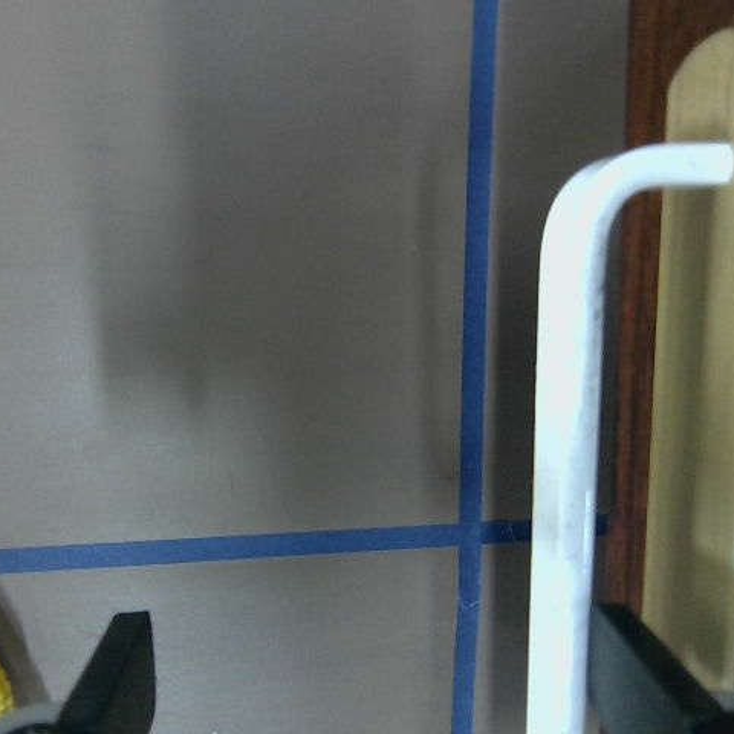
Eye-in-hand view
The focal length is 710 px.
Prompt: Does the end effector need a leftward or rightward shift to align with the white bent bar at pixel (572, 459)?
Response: Right

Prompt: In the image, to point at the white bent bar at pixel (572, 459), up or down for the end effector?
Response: Up

